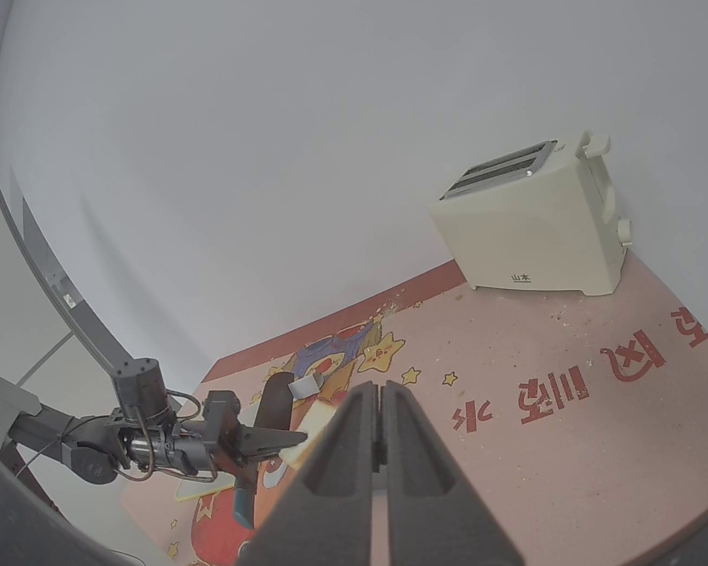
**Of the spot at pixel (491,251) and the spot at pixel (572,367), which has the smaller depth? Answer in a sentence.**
Depth-wise, of the spot at pixel (491,251) and the spot at pixel (572,367), the nearer is the spot at pixel (572,367).

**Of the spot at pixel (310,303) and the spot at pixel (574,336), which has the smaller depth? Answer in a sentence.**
Depth-wise, of the spot at pixel (310,303) and the spot at pixel (574,336), the nearer is the spot at pixel (574,336).

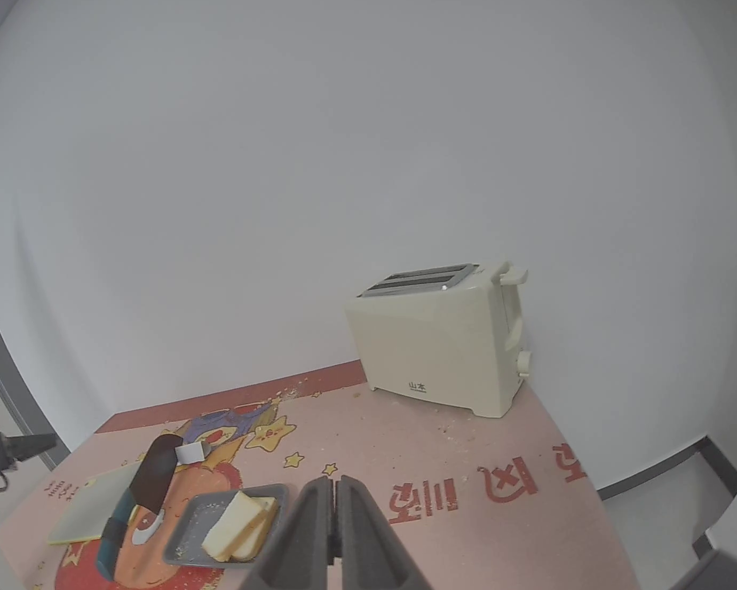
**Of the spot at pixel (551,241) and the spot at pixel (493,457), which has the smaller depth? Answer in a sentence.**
Depth-wise, of the spot at pixel (551,241) and the spot at pixel (493,457), the nearer is the spot at pixel (493,457).

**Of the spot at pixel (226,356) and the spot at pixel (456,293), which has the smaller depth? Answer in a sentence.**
Depth-wise, of the spot at pixel (226,356) and the spot at pixel (456,293), the nearer is the spot at pixel (456,293).

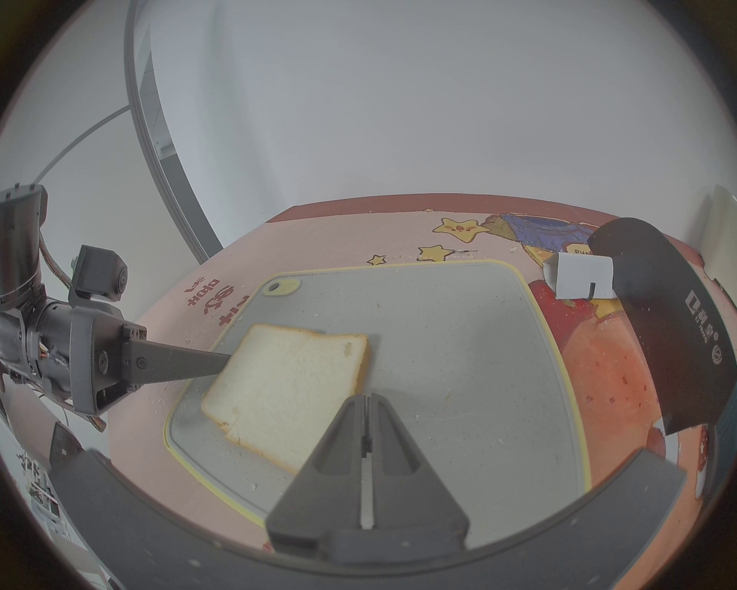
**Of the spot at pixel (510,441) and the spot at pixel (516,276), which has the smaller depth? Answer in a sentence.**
Depth-wise, of the spot at pixel (510,441) and the spot at pixel (516,276), the nearer is the spot at pixel (510,441).

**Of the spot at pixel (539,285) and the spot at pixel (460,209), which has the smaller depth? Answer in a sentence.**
Depth-wise, of the spot at pixel (539,285) and the spot at pixel (460,209), the nearer is the spot at pixel (539,285).

